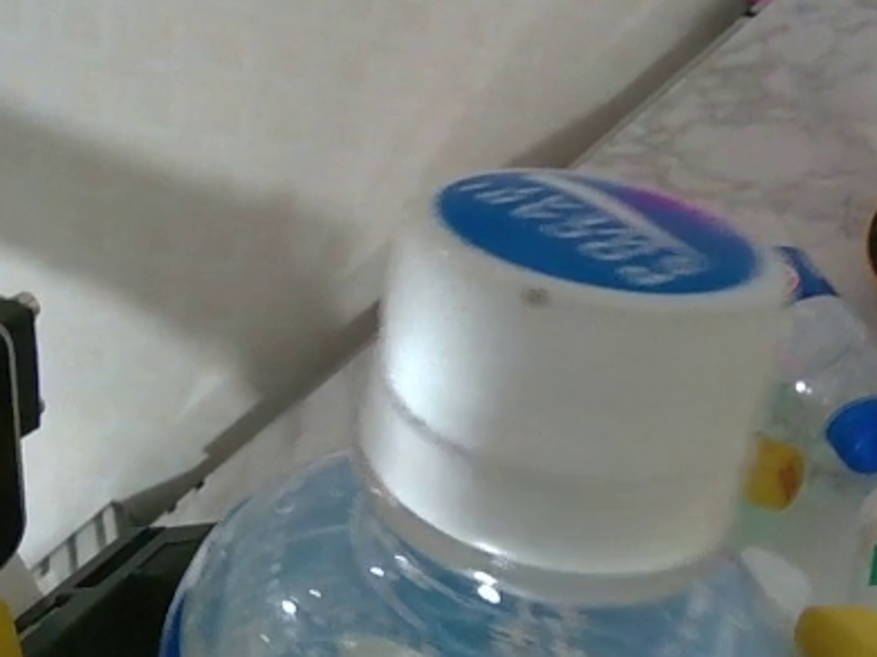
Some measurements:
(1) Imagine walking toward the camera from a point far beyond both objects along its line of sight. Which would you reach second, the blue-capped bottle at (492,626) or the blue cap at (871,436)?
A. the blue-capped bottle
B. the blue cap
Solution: A. the blue-capped bottle
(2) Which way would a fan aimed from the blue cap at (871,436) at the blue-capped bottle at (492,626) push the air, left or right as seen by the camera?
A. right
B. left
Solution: B. left
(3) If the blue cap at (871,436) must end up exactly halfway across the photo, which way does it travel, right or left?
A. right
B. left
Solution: B. left
